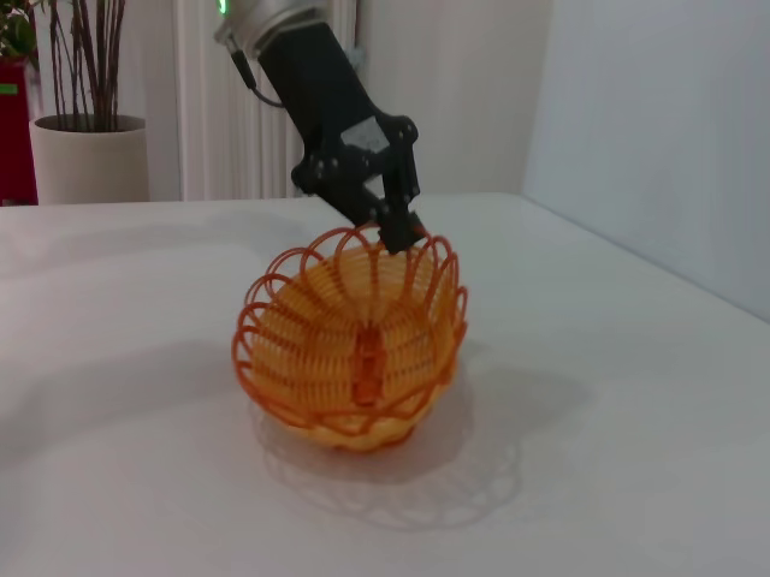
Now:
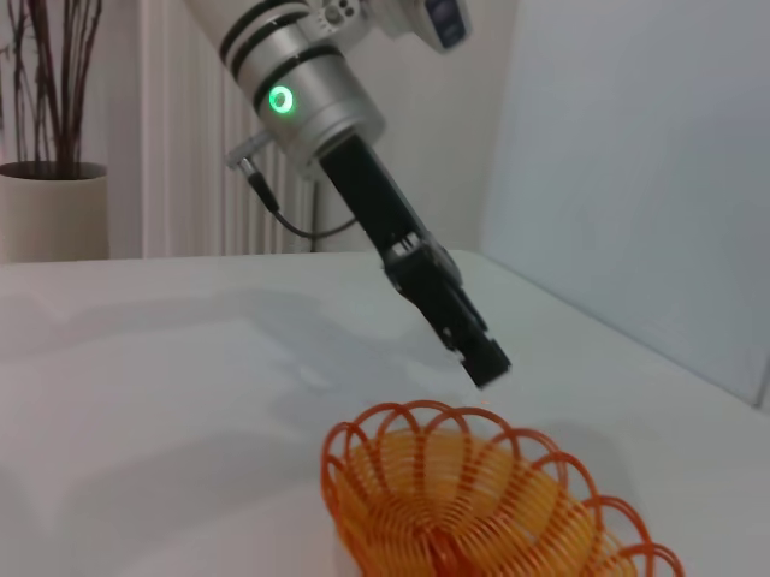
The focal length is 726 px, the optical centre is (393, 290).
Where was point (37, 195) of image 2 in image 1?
[77, 147]
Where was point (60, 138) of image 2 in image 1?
[97, 91]
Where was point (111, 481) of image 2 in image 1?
[173, 400]
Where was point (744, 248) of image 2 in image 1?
out of view
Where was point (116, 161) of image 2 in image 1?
[152, 113]
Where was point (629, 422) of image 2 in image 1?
[675, 353]
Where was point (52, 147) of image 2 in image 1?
[89, 99]
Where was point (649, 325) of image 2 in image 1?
[694, 261]
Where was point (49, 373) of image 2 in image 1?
[108, 303]
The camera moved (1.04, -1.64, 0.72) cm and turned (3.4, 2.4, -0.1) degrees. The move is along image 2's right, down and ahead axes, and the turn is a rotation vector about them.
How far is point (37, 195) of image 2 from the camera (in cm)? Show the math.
Match in image 1: (77, 147)
Lens distortion: small
Corrected for the turn = (77, 147) rotated by (-3.4, -2.4, 0.1) degrees = (44, 188)
Disparity in x = 44 - 37 = 7 px, too small to triangulate
Depth by eye ≈ 180.2 cm
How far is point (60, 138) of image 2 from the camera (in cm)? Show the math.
Match in image 1: (97, 91)
Lens distortion: small
Corrected for the turn = (97, 91) rotated by (-3.4, -2.4, 0.1) degrees = (66, 133)
Disparity in x = 66 - 60 = 6 px, too small to triangulate
Depth by eye ≈ 196.9 cm
